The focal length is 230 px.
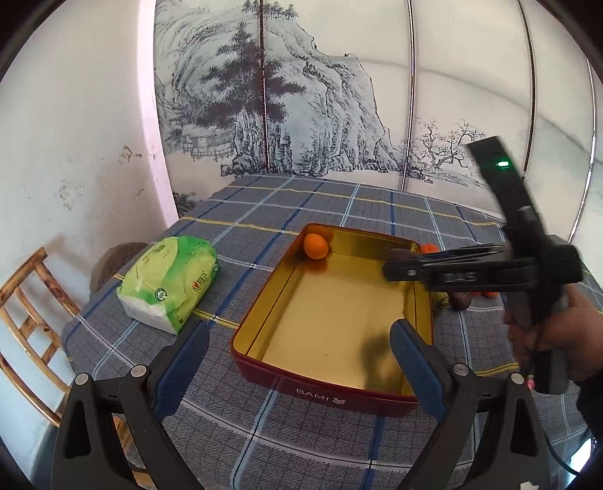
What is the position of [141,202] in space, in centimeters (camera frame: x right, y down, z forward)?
(-72.0, -24.0, 85.7)

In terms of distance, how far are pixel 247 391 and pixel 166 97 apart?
3.391ft

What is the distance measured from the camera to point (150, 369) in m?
0.065

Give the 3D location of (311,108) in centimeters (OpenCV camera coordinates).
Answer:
(3.7, -48.5, 65.2)

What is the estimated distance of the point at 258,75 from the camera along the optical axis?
599mm

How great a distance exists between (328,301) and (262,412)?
0.517 feet

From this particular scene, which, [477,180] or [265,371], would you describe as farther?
[477,180]

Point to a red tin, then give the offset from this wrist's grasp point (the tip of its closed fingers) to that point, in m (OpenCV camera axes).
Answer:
[323, 394], offset (0.020, 0.078, 0.034)

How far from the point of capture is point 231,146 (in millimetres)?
775

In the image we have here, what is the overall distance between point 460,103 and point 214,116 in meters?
0.873

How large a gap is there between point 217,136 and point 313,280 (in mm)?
732

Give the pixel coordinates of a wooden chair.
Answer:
(28, 320)

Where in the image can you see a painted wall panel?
(282, 94)

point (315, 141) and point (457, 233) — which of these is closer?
point (457, 233)

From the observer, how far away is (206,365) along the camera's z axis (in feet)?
0.687

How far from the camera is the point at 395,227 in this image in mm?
450

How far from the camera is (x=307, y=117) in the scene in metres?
0.672

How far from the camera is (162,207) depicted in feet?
3.256

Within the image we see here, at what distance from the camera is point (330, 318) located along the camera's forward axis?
0.266 m

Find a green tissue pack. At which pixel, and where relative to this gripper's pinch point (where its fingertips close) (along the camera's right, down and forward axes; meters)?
(169, 277), offset (-0.156, -0.009, 0.116)

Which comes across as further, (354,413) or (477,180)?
(477,180)
